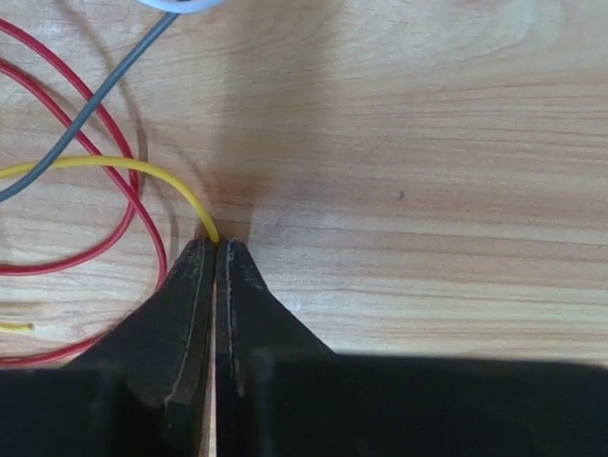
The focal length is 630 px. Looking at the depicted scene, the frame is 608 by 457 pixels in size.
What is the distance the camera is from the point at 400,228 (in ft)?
0.488

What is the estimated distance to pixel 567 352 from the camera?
176 mm

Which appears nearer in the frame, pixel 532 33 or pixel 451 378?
pixel 451 378

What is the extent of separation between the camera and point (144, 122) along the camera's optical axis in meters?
0.128

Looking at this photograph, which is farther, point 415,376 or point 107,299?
point 107,299

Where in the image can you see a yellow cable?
[96, 162]

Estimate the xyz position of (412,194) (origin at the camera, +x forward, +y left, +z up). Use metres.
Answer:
(0.143, -0.023, 0.008)

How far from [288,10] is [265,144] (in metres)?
0.029

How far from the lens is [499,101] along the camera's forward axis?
5.14 inches

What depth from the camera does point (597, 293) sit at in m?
0.164

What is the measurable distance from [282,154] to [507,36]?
49 millimetres

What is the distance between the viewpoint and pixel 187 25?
0.383 ft

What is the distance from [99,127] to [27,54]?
0.82 inches

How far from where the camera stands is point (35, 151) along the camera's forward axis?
0.430 feet

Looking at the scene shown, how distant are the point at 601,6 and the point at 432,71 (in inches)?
1.23

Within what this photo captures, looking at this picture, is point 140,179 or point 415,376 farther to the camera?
point 140,179

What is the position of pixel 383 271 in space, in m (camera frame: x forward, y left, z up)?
(0.156, -0.018, -0.010)

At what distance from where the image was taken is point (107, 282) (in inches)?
6.09
